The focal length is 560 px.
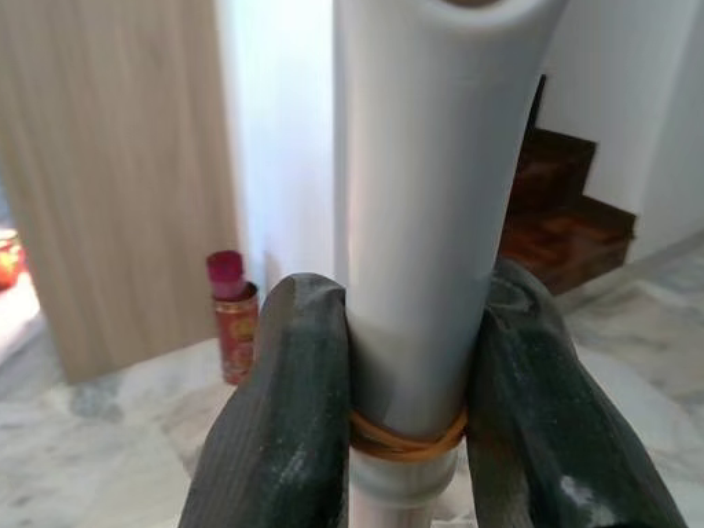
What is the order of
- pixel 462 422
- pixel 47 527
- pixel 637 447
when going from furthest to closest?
pixel 47 527 > pixel 462 422 > pixel 637 447

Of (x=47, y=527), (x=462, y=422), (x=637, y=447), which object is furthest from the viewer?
(x=47, y=527)

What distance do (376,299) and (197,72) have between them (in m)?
1.18

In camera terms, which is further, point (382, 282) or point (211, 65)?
point (211, 65)

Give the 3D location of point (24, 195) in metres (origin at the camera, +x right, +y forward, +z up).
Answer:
(-0.611, 1.064, 0.127)

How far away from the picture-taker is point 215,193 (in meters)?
1.28

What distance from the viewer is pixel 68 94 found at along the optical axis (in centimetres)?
103.2

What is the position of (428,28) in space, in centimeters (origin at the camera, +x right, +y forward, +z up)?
(0.8, 5.8, 2.4)

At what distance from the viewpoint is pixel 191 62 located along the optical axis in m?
1.13

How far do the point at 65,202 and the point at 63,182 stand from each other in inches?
1.66

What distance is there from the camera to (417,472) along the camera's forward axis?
9.1 centimetres

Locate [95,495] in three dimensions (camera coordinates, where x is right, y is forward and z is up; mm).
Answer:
(-463, 1021, -420)

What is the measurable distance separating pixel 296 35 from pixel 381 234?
0.91 m

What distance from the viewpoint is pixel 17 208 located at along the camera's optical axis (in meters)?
1.07

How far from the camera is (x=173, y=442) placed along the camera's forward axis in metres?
1.14

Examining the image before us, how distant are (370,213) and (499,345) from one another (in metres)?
0.03

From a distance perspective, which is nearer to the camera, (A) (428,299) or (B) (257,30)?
(A) (428,299)

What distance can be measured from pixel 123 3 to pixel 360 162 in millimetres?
1136

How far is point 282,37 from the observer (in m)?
0.94

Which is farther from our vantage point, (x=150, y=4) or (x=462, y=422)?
(x=150, y=4)

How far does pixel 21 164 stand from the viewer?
104.0 centimetres

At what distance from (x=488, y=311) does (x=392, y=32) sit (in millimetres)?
41

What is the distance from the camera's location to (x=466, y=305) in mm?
74
